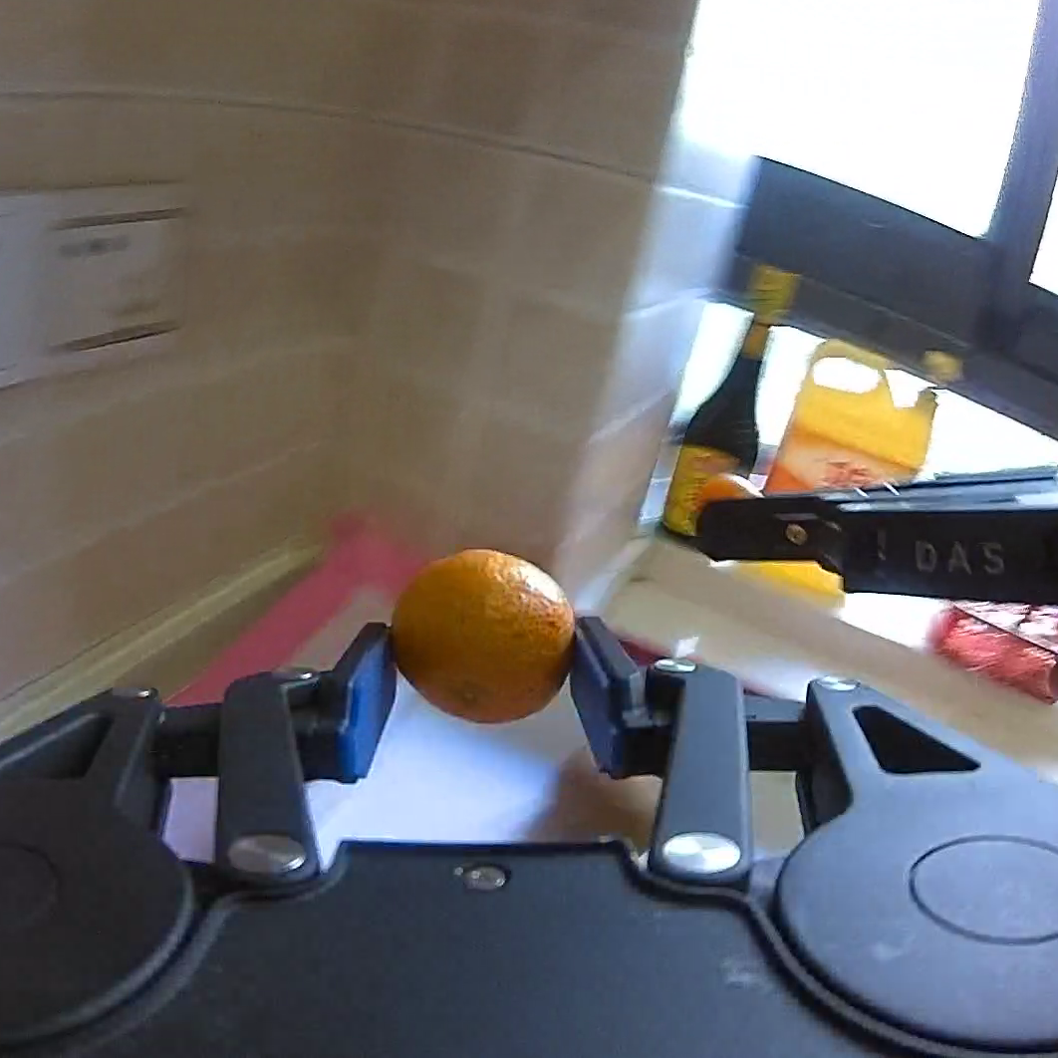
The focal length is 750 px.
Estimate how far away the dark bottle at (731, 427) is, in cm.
68.4
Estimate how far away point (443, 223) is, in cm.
43.3
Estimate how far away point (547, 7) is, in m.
0.36
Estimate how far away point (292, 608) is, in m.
0.47
